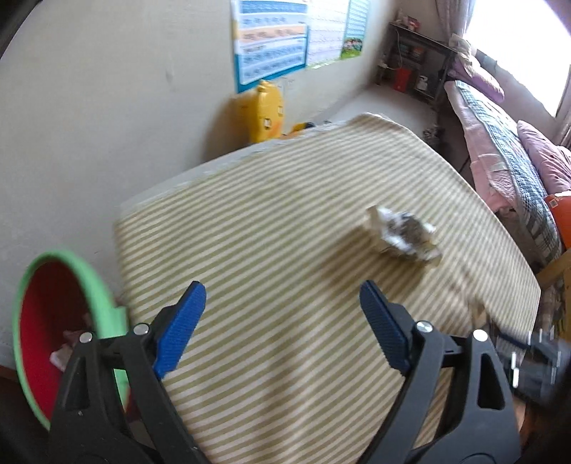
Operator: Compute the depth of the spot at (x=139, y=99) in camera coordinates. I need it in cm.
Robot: It's roughly 30.7 cm from the lens.
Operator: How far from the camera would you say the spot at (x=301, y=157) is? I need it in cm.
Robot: Roughly 29.6 cm.
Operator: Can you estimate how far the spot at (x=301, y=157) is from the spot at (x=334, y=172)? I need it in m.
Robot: Somewhere around 0.052 m.
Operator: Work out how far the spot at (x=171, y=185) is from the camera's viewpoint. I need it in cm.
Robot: Depth: 25.8 cm.
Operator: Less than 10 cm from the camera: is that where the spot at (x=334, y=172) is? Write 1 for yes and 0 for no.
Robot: 0
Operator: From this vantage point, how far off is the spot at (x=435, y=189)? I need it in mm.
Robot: The camera is 282 mm from the spot at (x=435, y=189).
